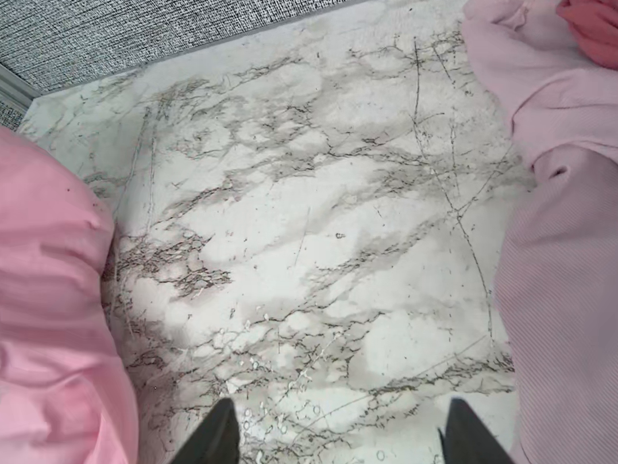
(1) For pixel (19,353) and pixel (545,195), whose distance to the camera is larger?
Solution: Pixel (19,353).
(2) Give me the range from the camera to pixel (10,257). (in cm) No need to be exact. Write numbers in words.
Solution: Thirty-five centimetres.
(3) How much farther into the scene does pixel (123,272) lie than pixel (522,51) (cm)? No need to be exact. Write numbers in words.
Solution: Eighteen centimetres.
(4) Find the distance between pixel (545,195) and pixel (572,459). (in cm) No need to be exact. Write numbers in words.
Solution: Twelve centimetres.
